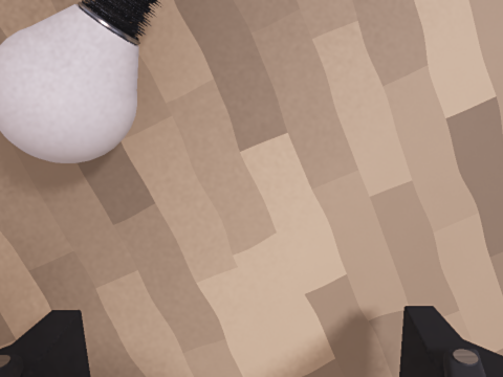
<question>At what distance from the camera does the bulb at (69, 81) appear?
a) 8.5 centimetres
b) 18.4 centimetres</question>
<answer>a)</answer>
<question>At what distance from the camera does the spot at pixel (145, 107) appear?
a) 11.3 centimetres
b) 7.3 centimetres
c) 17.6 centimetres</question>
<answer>a)</answer>
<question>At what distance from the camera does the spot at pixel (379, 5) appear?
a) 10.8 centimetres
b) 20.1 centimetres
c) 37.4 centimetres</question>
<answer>a)</answer>
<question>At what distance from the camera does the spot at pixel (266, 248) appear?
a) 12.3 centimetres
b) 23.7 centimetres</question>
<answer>a)</answer>
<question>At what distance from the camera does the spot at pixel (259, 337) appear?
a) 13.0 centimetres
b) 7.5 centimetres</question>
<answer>a)</answer>
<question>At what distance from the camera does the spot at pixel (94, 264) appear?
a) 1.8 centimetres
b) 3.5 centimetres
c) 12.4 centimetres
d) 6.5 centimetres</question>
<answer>c)</answer>
